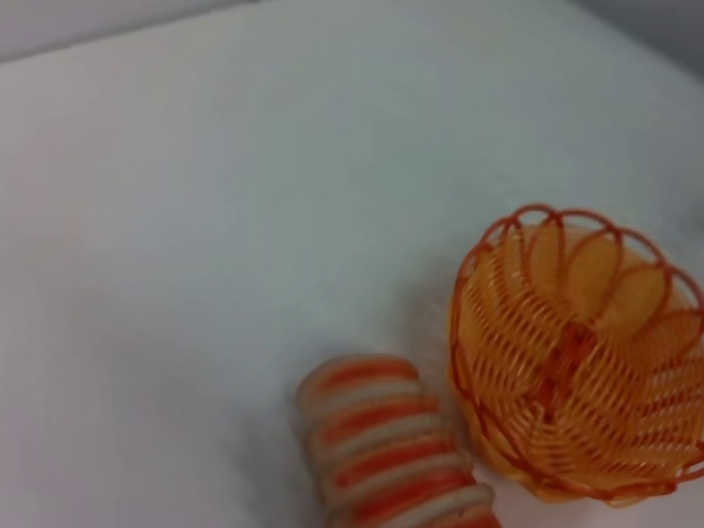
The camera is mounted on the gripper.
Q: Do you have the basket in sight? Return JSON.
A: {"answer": true}
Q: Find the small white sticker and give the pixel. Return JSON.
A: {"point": null}
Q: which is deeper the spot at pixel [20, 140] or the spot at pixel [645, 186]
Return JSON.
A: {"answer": "spot at pixel [645, 186]"}
